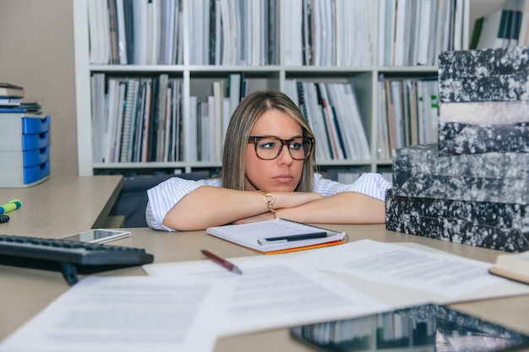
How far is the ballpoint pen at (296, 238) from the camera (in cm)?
95.5
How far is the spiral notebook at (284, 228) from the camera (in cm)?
98.9
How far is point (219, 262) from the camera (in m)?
0.81
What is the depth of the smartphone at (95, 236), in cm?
106.2
